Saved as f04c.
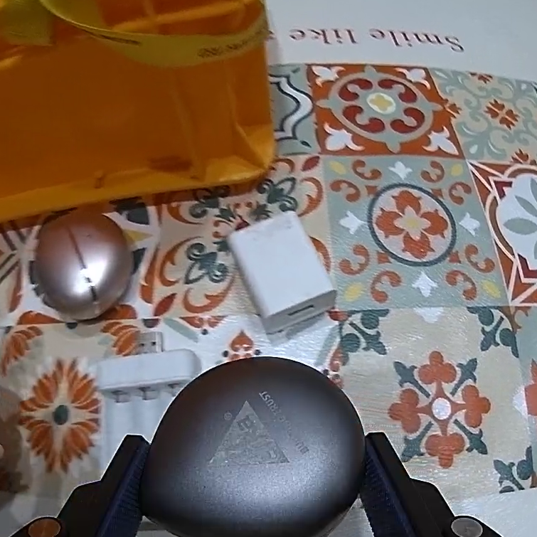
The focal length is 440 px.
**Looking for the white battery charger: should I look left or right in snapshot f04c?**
left

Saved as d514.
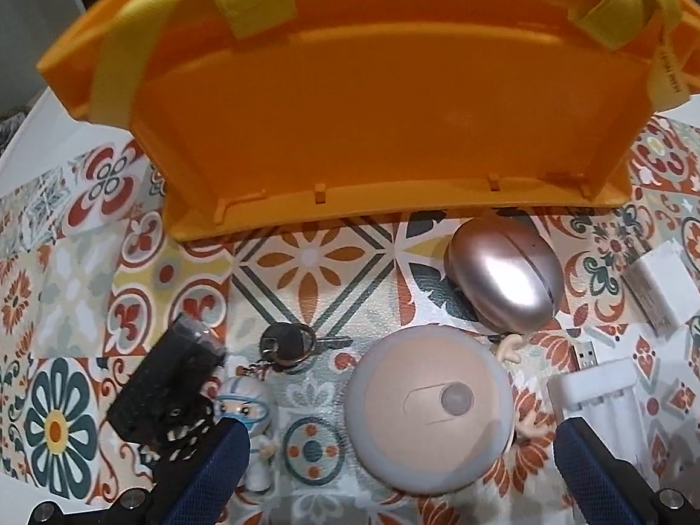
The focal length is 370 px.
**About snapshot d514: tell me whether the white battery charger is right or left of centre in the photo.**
right

